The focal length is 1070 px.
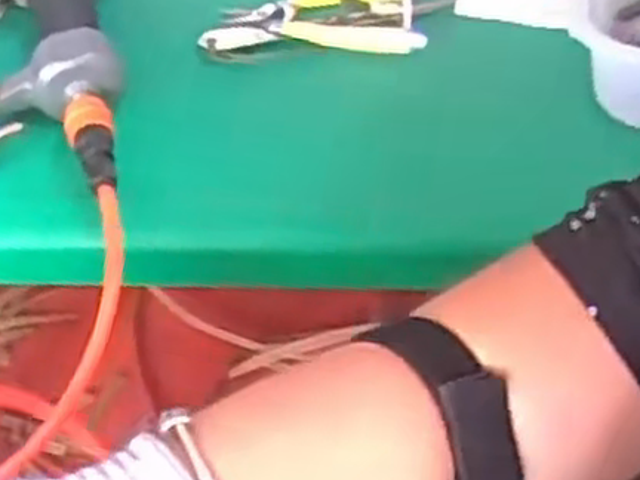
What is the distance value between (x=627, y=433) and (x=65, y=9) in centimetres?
44.7

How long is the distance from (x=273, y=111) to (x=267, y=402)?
315mm

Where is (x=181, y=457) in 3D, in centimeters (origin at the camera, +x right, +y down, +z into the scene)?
(-4.4, 6.8, 33.9)

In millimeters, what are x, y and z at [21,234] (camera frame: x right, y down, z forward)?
(-168, -3, 589)

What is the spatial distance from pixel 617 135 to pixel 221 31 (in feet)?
0.825

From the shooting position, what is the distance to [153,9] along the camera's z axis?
2.325 ft

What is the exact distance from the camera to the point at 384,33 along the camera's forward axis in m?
0.661

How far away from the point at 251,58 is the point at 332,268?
163 millimetres

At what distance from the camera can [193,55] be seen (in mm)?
668

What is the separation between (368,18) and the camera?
2.225ft

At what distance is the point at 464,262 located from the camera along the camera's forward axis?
0.586 meters

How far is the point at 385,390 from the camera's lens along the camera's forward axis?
13.82 inches

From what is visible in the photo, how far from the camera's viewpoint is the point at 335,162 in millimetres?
615

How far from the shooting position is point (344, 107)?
638 millimetres

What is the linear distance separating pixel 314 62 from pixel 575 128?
15.9cm

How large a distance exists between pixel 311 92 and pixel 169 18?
12.8cm

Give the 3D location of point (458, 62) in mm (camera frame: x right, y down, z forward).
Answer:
(83, -107, 652)

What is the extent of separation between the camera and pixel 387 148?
0.619 meters
